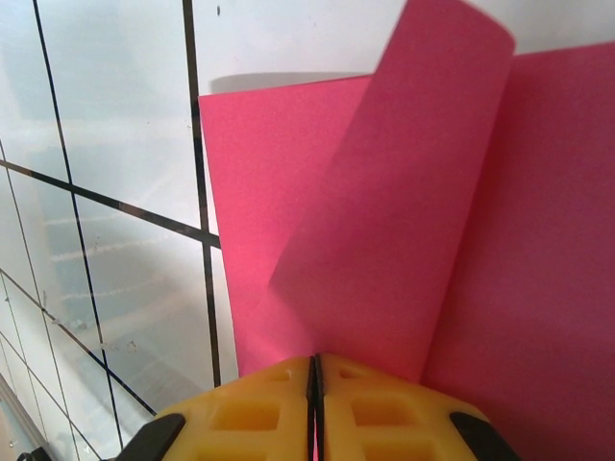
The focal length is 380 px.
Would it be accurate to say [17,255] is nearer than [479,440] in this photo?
No

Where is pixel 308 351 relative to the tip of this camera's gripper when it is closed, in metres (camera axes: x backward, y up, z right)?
(-0.001, 0.005, -0.002)

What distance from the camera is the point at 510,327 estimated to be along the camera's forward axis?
6.3cm

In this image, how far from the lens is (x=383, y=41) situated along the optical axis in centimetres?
6.4

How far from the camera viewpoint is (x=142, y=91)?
4.53 inches

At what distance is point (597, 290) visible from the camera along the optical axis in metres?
0.05

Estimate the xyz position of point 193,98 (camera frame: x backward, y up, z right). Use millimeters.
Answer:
(-100, 36, -30)

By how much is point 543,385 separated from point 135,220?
0.433ft

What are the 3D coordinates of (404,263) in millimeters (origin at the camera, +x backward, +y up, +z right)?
(-70, -5, 18)

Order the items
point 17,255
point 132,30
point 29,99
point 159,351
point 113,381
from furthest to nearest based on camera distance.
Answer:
point 17,255, point 113,381, point 29,99, point 159,351, point 132,30

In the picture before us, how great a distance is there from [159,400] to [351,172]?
0.15m

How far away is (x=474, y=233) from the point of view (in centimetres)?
6.2

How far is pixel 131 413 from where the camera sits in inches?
7.82

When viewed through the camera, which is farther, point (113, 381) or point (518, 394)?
point (113, 381)

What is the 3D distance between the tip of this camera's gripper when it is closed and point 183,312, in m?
0.06

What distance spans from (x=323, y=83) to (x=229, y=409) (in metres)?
0.06

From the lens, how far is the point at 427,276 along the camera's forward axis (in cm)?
6.8

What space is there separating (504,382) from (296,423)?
37 mm

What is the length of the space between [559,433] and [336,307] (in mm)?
44

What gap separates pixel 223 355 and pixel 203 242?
0.04 metres

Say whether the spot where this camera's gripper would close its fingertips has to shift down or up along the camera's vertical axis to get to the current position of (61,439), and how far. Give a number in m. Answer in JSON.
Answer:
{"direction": "down", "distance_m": 0.154}

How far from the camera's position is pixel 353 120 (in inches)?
2.77

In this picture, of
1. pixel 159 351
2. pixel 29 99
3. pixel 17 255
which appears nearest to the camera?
pixel 159 351

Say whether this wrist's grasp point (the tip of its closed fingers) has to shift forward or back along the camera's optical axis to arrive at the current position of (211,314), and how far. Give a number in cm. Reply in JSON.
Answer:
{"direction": "forward", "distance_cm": 2.8}

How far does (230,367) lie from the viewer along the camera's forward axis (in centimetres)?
12.3

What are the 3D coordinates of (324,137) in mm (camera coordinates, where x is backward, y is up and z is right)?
(-76, 19, 3)

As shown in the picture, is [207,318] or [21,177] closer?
[207,318]
